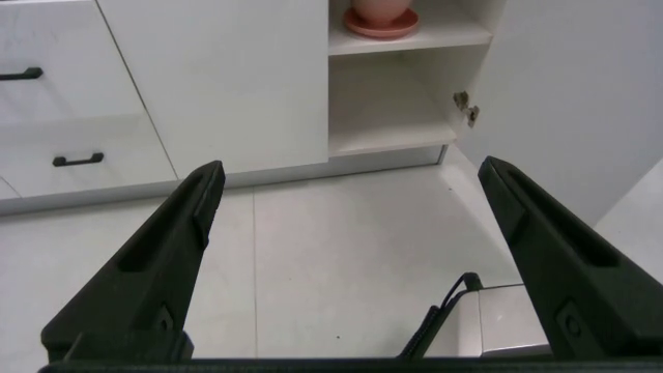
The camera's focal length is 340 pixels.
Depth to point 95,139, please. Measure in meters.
Roughly 0.743 meters.

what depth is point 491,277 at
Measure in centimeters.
Roughly 80.3 centimeters.

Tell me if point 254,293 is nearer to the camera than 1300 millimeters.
Yes.

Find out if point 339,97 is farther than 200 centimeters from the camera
No.

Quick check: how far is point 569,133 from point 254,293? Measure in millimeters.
Roughly 715 millimeters.

